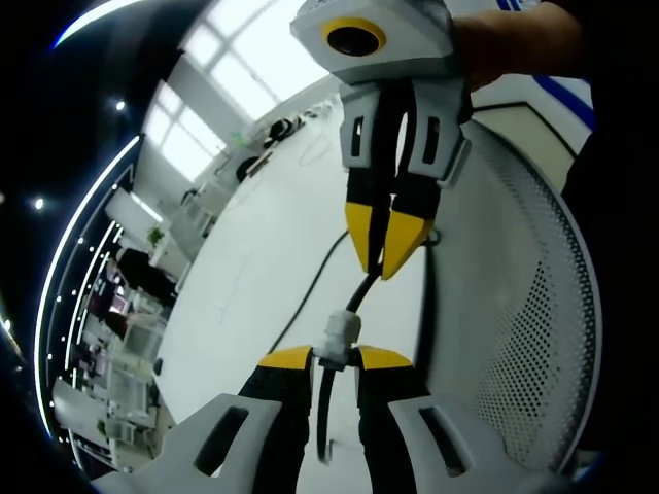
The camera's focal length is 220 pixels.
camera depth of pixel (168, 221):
4298 mm
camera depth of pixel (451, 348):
244 mm
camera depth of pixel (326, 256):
483 mm
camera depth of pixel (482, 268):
275 mm
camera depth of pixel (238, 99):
2097 mm
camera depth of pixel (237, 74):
1803 mm
